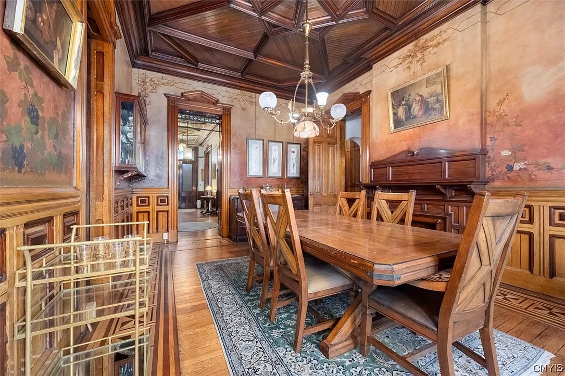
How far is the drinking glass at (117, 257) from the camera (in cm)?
153.2
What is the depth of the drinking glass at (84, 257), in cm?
136.8
